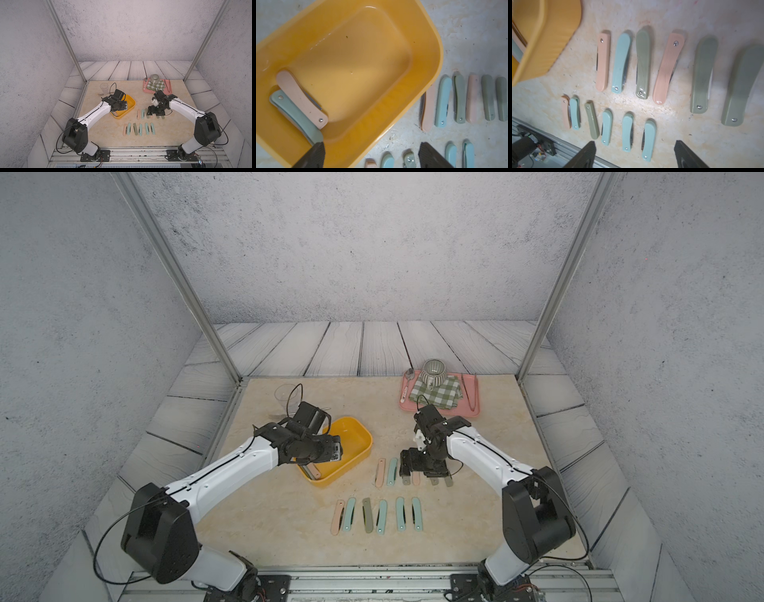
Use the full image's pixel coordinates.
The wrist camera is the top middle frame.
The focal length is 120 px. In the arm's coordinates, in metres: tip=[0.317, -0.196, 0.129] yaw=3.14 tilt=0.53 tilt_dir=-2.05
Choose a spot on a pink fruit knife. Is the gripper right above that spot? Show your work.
Pink fruit knife: at (301, 99)
Where the gripper would land: (349, 106)
Gap right in the picture: about -0.072 m
Gap up in the picture: about 0.018 m
Picture right, in the arm's axes = (cos(yaw), sin(yaw)) = (cos(3.14), sin(3.14)) = (-1.000, 0.002)
Picture up, in the arm's axes = (-sin(yaw), cos(yaw)) = (-0.002, -1.000)
Move = gap right * picture right + gap up * picture up = -0.072 * (-1.000, 0.002) + 0.018 * (-0.002, -1.000) = (0.072, -0.018) m
Goal = tip + move = (0.317, -0.196) + (0.072, -0.018) = (0.389, -0.214) m
Distance to move = sqrt(0.072^2 + (-0.018)^2) = 0.074 m
Lined up (within 0.02 m)? 0.074 >= 0.02, so no
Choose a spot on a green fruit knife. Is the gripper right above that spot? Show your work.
Green fruit knife: at (295, 112)
Where the gripper would land: (349, 106)
Gap right in the picture: about -0.079 m
Gap up in the picture: about 0.001 m
Picture right, in the arm's axes = (cos(yaw), sin(yaw)) = (cos(3.14), sin(3.14)) = (-1.000, 0.002)
Picture up, in the arm's axes = (-sin(yaw), cos(yaw)) = (-0.002, -1.000)
Move = gap right * picture right + gap up * picture up = -0.079 * (-1.000, 0.002) + 0.001 * (-0.002, -1.000) = (0.079, -0.001) m
Goal = tip + move = (0.317, -0.196) + (0.079, -0.001) = (0.396, -0.197) m
Distance to move = sqrt(0.079^2 + (-0.001)^2) = 0.079 m
Lined up (within 0.02 m)? 0.079 >= 0.02, so no
